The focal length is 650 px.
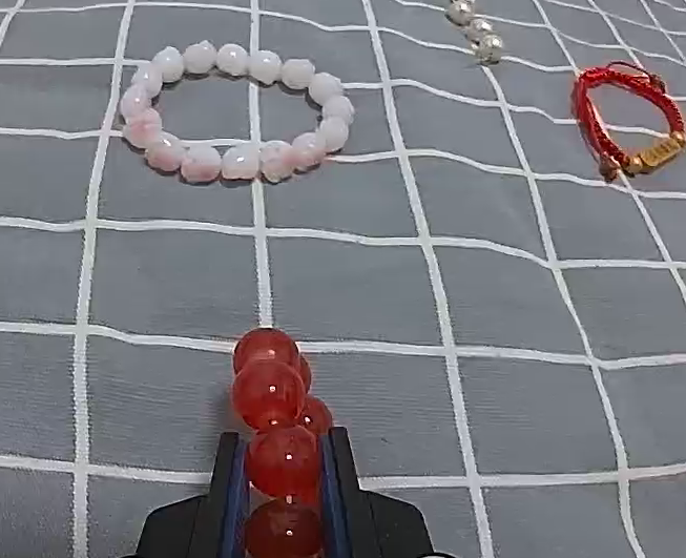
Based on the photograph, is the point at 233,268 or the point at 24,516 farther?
the point at 233,268

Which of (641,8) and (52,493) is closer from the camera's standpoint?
(52,493)

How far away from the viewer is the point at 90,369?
15.2 centimetres

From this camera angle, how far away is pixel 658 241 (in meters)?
0.22

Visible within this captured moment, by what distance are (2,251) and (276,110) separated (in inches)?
4.07

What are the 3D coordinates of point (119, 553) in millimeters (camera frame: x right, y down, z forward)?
(-49, 62, 130)

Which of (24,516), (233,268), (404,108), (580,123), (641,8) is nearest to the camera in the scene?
(24,516)

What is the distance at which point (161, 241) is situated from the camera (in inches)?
7.00

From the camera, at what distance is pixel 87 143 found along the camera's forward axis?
0.19 metres

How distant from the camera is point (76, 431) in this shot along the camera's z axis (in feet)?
0.47

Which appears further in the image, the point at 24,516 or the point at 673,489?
the point at 673,489

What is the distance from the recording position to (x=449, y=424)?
166mm

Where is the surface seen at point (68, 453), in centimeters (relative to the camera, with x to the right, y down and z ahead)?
(-6.4, 4.1, 13.9)

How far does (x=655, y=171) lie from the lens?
24.8cm

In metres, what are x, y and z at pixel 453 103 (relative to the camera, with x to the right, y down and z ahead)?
(0.043, -0.067, 0.240)

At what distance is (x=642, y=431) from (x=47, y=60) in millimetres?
238

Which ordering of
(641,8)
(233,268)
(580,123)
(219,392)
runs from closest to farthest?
(219,392) < (233,268) < (580,123) < (641,8)

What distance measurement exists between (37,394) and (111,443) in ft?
0.08

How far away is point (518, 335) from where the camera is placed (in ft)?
0.61

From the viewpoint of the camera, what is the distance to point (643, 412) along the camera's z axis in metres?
0.18

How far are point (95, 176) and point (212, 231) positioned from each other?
42 millimetres

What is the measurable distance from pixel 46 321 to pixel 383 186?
0.11 m

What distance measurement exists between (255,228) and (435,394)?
7.0cm
